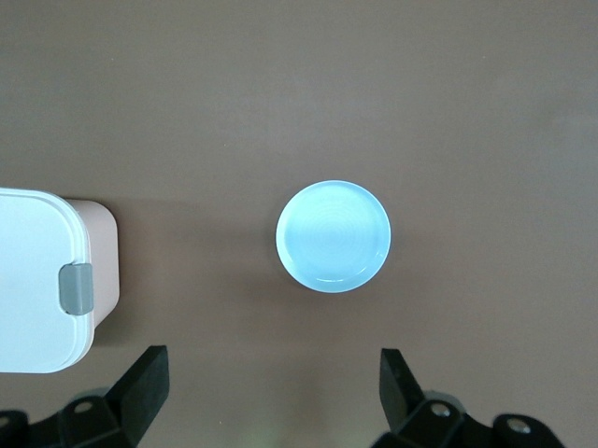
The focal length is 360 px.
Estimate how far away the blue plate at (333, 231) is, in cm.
58.3
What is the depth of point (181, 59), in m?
0.56
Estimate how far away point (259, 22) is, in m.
0.55
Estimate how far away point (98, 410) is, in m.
0.11
